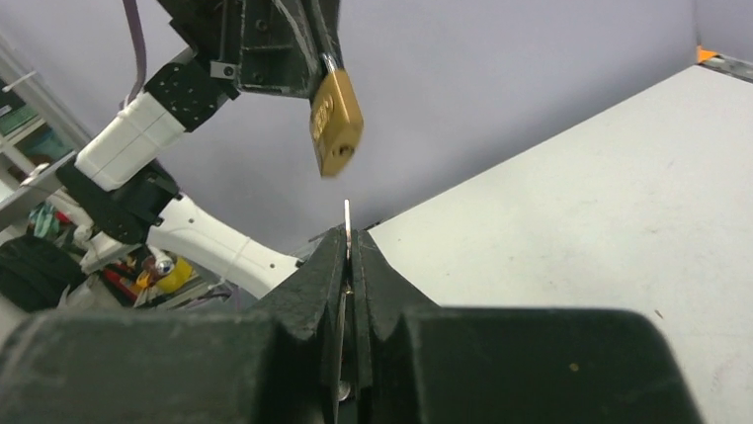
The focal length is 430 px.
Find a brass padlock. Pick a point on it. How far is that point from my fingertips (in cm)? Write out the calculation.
Where the fingertips would meet: at (347, 238), depth: about 14.9 cm
Brass padlock: at (334, 110), depth: about 18.2 cm
Ahead = object depth - fingertip depth = 18.2 - 14.9 = 3.3 cm
Right of the fingertips: about -0.6 cm
Down from the fingertips: about -5.0 cm
Straight-line distance = sqrt(ahead^2 + right^2 + down^2) = sqrt(3.3^2 + (-0.6)^2 + (-5.0)^2) = 6.0 cm
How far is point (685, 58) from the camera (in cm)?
79.7
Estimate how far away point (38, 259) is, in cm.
217.7
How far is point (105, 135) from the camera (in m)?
0.449
